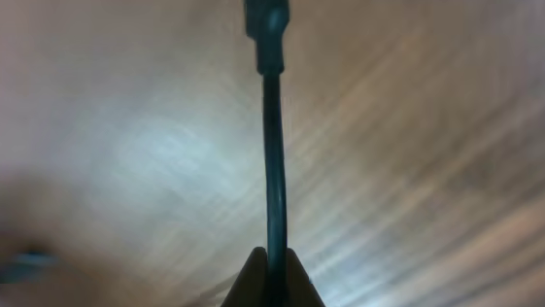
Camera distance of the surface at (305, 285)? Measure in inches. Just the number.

2.7

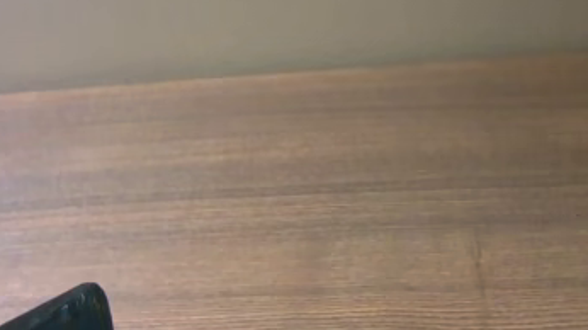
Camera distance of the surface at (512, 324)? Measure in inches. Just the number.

11.7

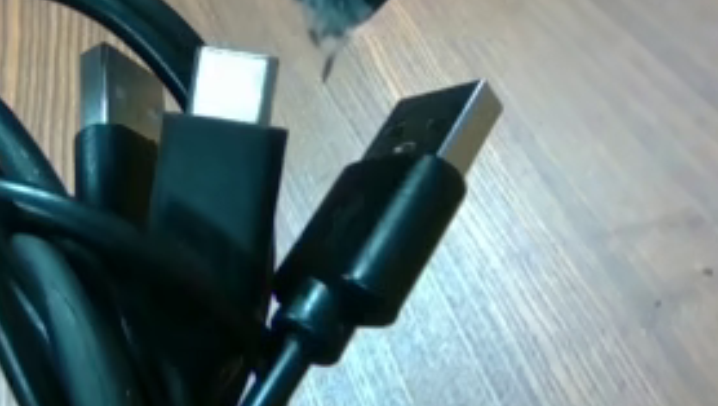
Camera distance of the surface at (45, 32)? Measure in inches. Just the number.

19.9

